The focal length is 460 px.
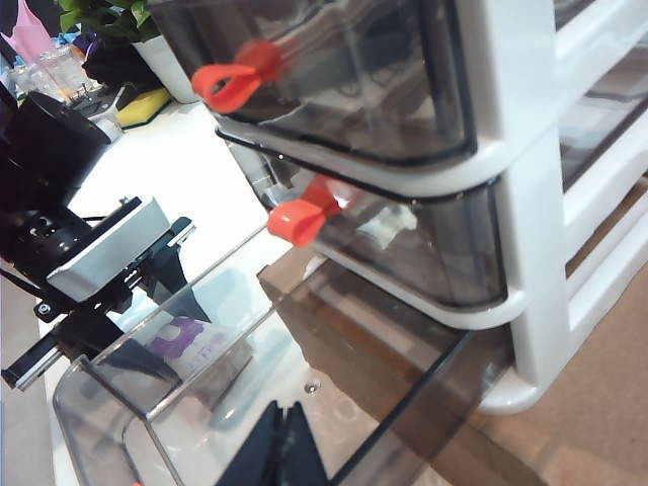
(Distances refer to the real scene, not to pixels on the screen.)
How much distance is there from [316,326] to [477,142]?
0.534ft

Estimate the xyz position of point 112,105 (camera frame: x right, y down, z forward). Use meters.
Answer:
(-0.435, -0.272, 0.929)

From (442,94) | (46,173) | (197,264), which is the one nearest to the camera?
(442,94)

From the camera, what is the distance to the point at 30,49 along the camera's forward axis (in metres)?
1.54

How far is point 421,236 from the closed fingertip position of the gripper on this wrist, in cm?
5.8

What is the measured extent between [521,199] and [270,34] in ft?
0.24

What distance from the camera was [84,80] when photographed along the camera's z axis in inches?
46.94

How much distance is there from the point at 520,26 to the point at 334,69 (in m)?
0.04

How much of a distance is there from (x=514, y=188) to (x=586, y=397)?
0.314 feet

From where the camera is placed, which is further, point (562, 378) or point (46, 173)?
point (46, 173)

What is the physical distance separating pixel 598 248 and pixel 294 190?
11.4 centimetres

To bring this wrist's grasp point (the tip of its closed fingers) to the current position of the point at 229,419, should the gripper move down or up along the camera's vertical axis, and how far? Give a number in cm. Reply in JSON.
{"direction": "down", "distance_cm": 8.4}

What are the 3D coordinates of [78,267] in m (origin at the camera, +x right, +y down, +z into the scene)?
(-0.141, 0.015, 0.260)

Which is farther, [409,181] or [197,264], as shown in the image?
[197,264]

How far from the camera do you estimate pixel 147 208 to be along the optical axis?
293 mm

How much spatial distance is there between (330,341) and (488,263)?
13.6 cm

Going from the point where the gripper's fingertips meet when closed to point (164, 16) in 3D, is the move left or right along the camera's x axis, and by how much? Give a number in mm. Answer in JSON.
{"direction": "left", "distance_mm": 45}

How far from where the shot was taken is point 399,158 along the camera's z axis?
10.8 centimetres

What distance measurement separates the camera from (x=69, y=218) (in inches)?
11.02

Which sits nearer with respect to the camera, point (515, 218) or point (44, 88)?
point (515, 218)

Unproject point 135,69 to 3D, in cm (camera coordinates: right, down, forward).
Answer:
(-40.6, -35.9, 96.5)

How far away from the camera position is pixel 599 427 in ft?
0.49

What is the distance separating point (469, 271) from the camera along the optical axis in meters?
0.12

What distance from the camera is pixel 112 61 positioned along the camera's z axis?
0.97m

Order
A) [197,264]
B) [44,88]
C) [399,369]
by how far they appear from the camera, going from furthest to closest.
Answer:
[44,88], [197,264], [399,369]

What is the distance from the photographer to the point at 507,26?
8.5 centimetres

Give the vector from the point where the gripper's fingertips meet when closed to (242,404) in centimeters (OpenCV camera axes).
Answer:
(-5.1, 7.6, 22.4)
